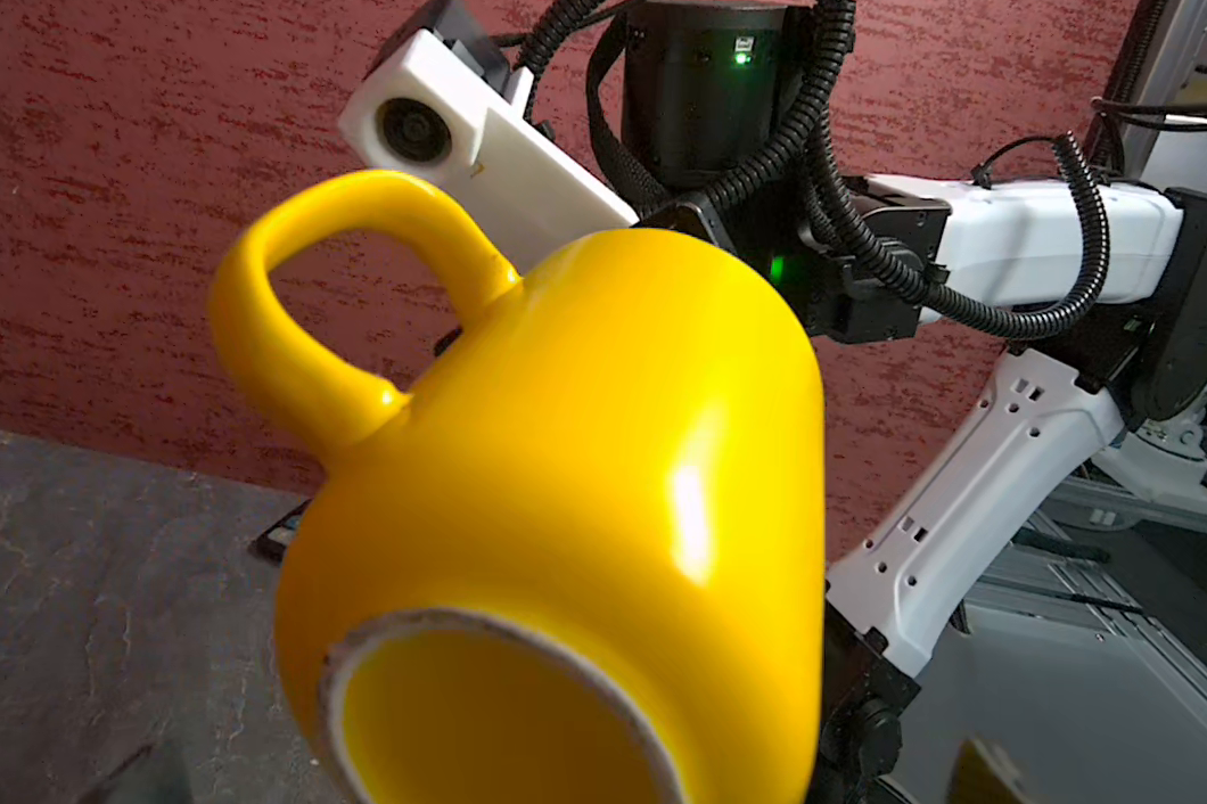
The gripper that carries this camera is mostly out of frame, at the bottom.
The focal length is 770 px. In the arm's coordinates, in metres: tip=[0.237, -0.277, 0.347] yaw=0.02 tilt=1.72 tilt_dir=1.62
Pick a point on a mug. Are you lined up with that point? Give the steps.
Mug: pixel (548, 562)
Where the gripper would land if lowered straight down: (566, 775)
Offset right in the picture ≈ -0.008 m
Offset up in the picture ≈ 0.000 m
Picture right, in the arm's axes = (cos(yaw), sin(yaw)) = (cos(0.02), sin(0.02)) = (1.000, 0.020)
Picture up, in the arm's axes = (-sin(yaw), cos(yaw)) = (-0.020, 1.000)
Move = offset right × picture right + offset up × picture up = -0.008 × (1.000, 0.020) + 0.000 × (-0.020, 1.000) = (-0.008, 0.000) m
Target = tip + move = (0.237, -0.277) + (-0.008, 0.000) = (0.229, -0.277) m
Length of the move = √((-0.008)² + 0.000²) = 0.008 m
Lined up (within 0.02 m)? 0.008 < 0.02, so yes
